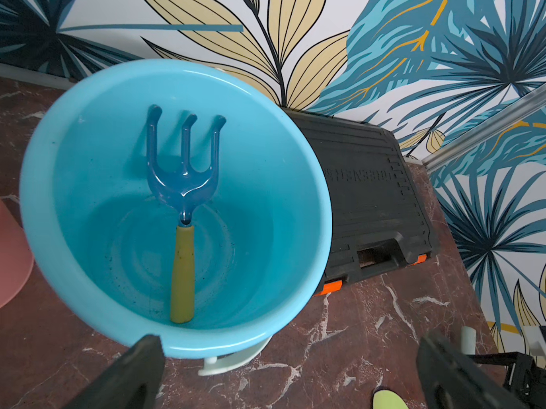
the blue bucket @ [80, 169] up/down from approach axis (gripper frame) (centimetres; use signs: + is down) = -1.3
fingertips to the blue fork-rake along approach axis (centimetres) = 18.0
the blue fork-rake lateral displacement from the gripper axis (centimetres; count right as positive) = -10.7
